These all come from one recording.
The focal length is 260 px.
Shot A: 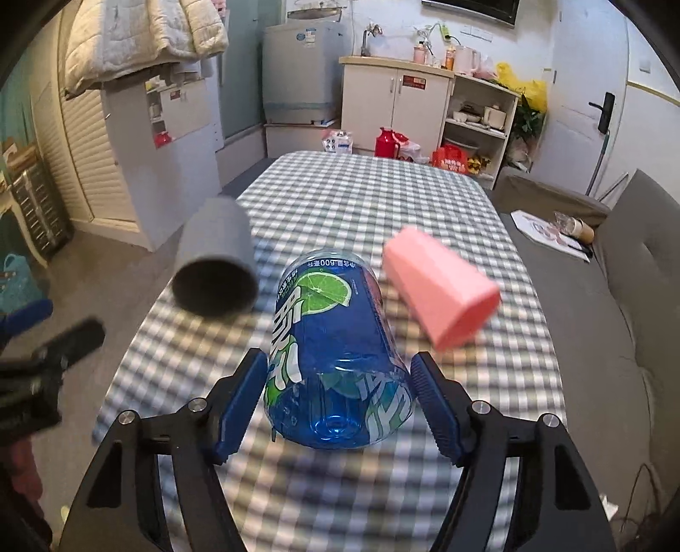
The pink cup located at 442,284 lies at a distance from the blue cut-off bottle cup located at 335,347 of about 100 mm.
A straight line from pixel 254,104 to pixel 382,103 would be 907 mm long.
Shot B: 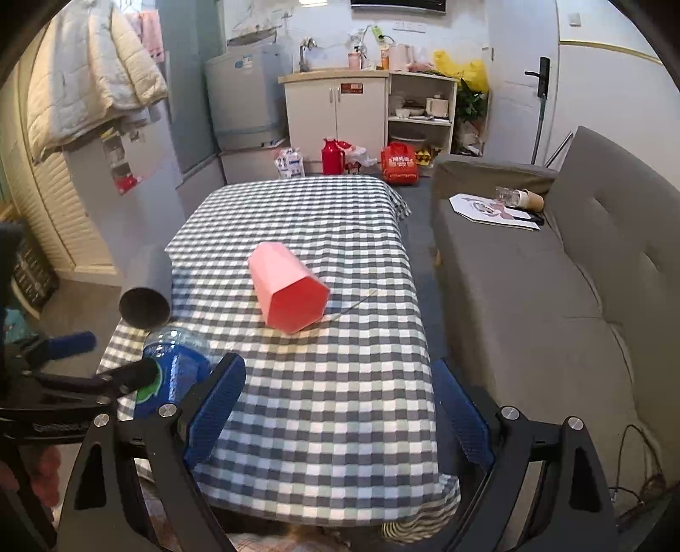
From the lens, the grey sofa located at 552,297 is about 533 mm away.
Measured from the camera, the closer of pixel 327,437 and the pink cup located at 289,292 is pixel 327,437.
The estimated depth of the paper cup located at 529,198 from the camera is 797 mm.
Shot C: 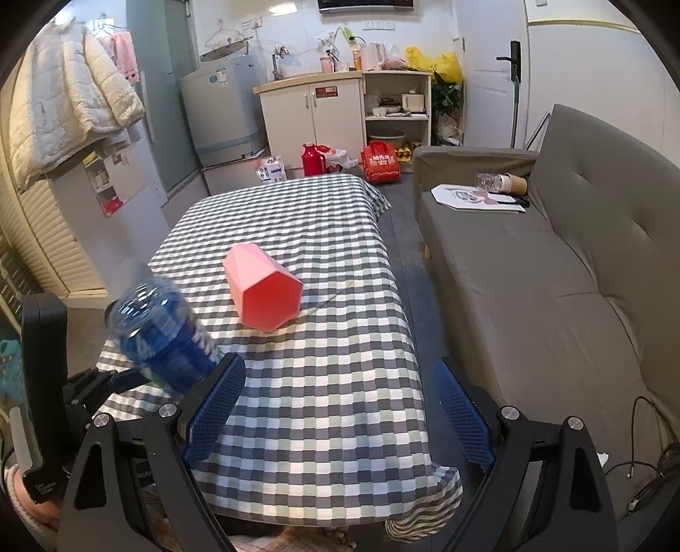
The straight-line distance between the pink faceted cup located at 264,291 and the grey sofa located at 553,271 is 726 mm.
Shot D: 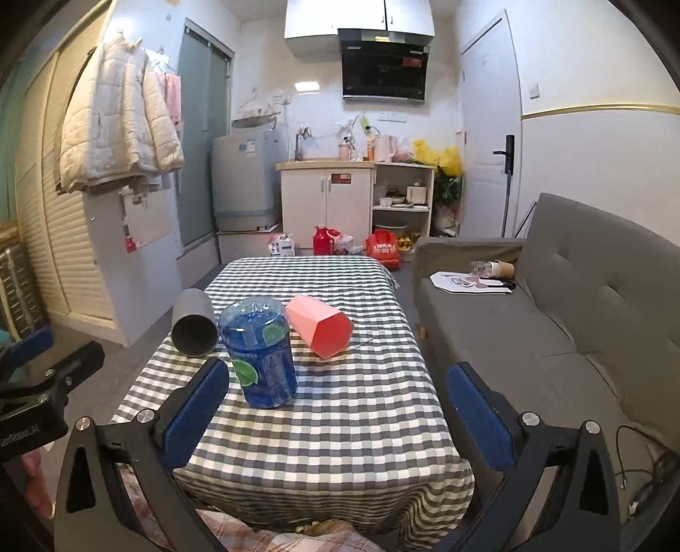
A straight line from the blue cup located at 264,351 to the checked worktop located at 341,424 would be 111 mm long.
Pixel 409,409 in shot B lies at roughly 198 mm from the camera.
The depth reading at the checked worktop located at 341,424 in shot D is 246 mm.
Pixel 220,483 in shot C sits 148 mm from the camera.
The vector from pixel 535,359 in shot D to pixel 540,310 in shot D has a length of 358 mm.
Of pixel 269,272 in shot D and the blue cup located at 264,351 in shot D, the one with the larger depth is pixel 269,272 in shot D.
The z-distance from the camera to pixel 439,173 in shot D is 1897 mm.
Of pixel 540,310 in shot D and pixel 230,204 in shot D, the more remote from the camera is pixel 230,204 in shot D.
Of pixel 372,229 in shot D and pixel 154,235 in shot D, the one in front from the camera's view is pixel 154,235 in shot D.
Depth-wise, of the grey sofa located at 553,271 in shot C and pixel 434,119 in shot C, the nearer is the grey sofa located at 553,271 in shot C.
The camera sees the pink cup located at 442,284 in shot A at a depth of 168 mm.
